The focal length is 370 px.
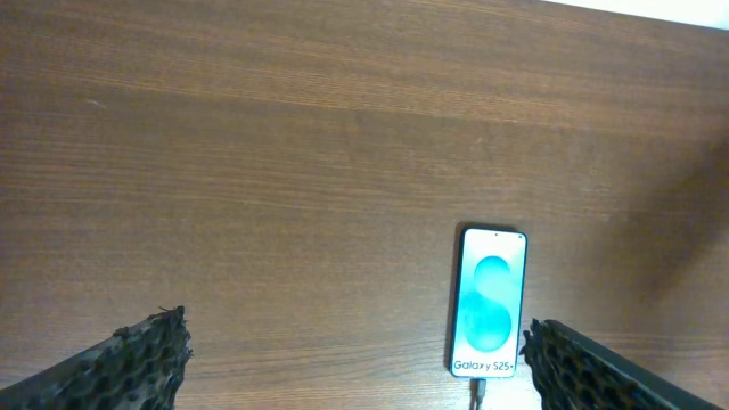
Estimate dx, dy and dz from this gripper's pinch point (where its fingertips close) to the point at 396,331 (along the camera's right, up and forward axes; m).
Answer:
(0.034, -0.097, 0.288)

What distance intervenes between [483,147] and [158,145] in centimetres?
33.0

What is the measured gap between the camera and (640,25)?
17.94 inches

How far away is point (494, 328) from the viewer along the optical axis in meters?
0.394

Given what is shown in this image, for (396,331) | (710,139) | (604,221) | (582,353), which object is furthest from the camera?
(710,139)

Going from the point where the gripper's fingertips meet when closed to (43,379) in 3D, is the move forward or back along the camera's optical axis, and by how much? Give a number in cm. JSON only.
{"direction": "back", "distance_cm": 3.6}

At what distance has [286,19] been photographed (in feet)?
1.212

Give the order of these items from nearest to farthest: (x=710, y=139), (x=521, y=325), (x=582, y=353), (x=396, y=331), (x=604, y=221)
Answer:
(x=582, y=353) → (x=396, y=331) → (x=521, y=325) → (x=604, y=221) → (x=710, y=139)

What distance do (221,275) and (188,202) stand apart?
0.075 metres

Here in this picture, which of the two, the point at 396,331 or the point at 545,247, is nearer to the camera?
the point at 396,331

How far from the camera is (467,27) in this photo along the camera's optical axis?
0.409m

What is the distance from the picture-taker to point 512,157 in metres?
0.415

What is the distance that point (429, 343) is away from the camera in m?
0.389

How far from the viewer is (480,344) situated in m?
0.391

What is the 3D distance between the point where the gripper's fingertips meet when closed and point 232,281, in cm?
28.8

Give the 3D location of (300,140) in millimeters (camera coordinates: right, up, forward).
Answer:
(-65, 65, 369)

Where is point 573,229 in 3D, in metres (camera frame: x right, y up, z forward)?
(0.243, -0.027, 0.428)

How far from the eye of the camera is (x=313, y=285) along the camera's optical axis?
0.367 m

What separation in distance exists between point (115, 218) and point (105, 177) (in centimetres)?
3.8

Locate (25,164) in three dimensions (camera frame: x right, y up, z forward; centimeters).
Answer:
(-29.7, 3.6, 32.1)

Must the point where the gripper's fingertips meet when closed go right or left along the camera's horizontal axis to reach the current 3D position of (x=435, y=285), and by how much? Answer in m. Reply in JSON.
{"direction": "right", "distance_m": 0.076}

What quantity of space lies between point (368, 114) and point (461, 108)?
0.105 meters

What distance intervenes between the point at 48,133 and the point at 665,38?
2.271 feet

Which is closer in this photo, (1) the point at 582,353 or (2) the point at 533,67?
(1) the point at 582,353

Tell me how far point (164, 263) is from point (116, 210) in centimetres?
6.4

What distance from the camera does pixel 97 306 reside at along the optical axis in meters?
0.328
